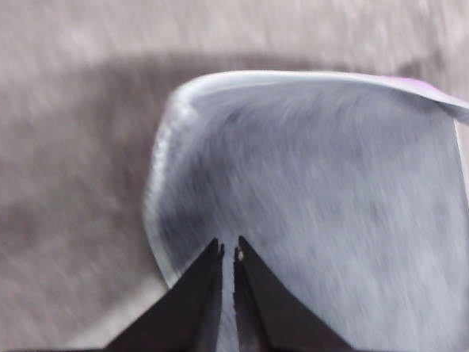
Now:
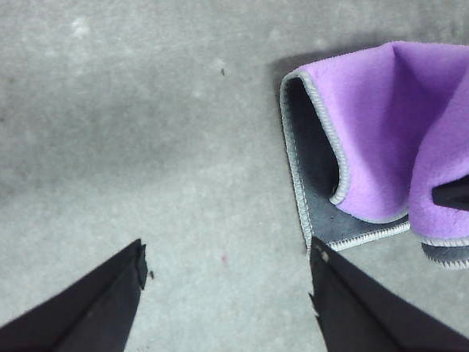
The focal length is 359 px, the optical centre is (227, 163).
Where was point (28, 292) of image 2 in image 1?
out of view
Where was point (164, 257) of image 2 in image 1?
out of view
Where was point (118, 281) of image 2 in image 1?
on the gripper
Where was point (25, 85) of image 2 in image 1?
out of view
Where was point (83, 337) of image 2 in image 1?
on the gripper
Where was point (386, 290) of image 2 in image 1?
on the gripper
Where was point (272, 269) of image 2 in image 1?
out of view
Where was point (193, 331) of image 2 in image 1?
out of view
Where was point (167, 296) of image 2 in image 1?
out of view
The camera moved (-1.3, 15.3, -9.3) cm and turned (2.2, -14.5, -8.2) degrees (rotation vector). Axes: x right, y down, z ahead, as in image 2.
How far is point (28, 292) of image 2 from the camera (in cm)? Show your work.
In image 1: out of view, so can't triangulate
Depth by eye ≈ 18.6 cm
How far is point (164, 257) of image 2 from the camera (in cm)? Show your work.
In image 1: out of view, so can't triangulate
Depth by eye ≈ 21.0 cm
